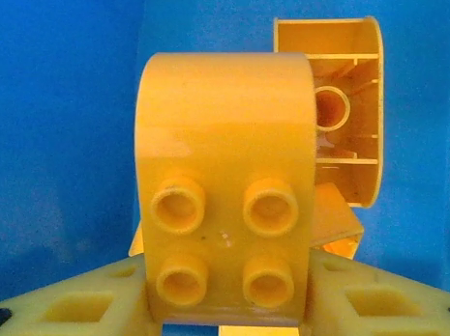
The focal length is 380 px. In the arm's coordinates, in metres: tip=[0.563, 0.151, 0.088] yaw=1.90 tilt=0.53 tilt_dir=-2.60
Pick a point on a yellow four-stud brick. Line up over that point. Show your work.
Yellow four-stud brick: at (225, 184)
Going straight down, the gripper lands at: (230, 268)
Error right in the picture ≈ 0.002 m
Error up in the picture ≈ 0.022 m
Picture right, in the arm's axes = (cos(yaw), sin(yaw)) = (cos(1.90), sin(1.90)) = (-0.323, 0.946)
Picture up, in the arm's axes = (-sin(yaw), cos(yaw)) = (-0.946, -0.323)
Move = error right · picture right + error up · picture up = 0.002 · (-0.323, 0.946) + 0.022 · (-0.946, -0.323) = (-0.021, -0.005) m
Target = tip + move = (0.563, 0.151) + (-0.021, -0.005) = (0.542, 0.146) m
Length of the move = √((-0.021)² + (-0.005)²) = 0.022 m
Lined up already (within 0.02 m)? 0.022 ≥ 0.02, so no
